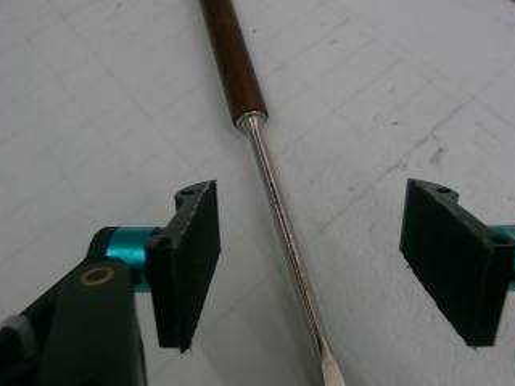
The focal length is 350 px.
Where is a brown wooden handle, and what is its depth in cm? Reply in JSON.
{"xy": [240, 89], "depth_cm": 16.1}
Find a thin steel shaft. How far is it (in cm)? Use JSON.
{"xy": [253, 121], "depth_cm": 16.0}
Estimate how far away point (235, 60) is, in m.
0.168
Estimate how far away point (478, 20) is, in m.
0.190
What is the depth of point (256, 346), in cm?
13.0
